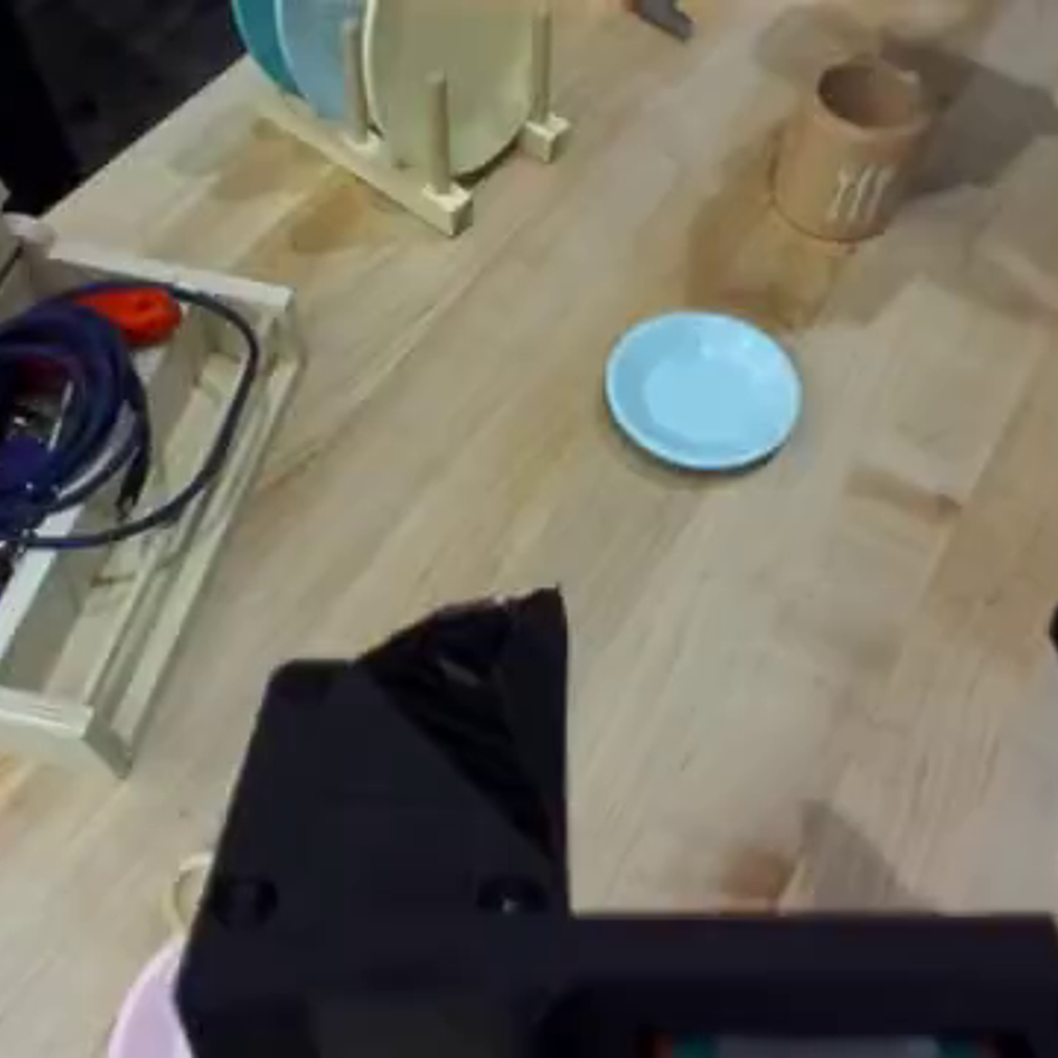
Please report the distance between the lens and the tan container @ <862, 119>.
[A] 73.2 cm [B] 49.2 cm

[B]

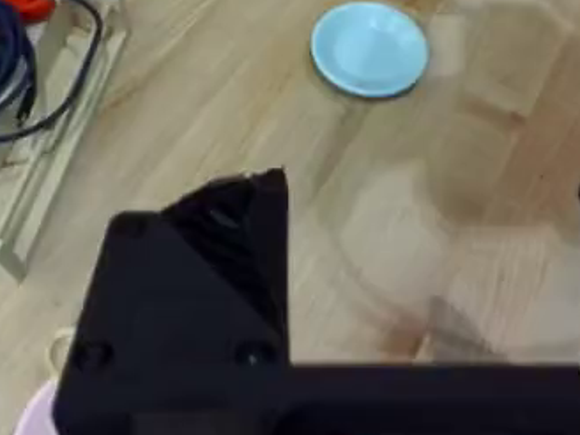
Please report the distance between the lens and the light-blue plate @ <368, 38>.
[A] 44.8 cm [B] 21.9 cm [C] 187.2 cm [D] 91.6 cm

[A]

